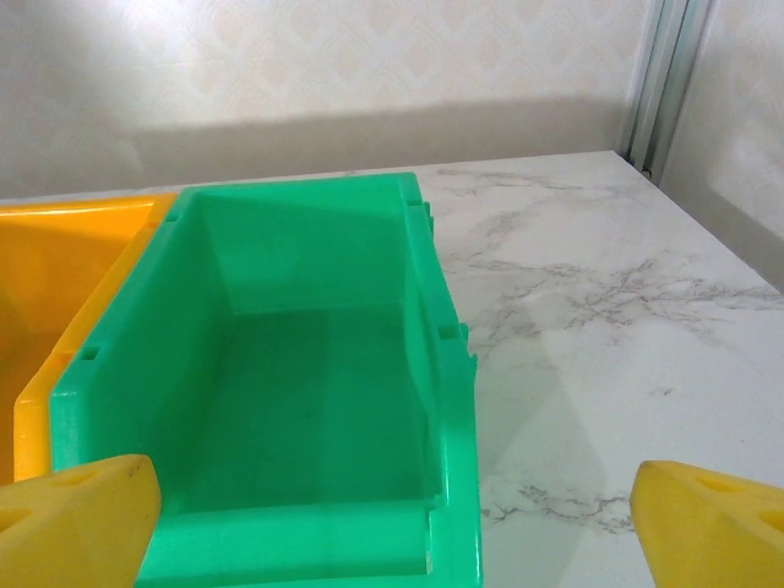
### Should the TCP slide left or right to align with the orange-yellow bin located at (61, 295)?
left

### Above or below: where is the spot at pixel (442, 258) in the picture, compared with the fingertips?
above

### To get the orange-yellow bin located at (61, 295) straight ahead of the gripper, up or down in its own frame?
down

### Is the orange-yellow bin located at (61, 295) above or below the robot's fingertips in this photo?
above

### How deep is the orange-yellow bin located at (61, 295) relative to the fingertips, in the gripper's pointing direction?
6.7 inches

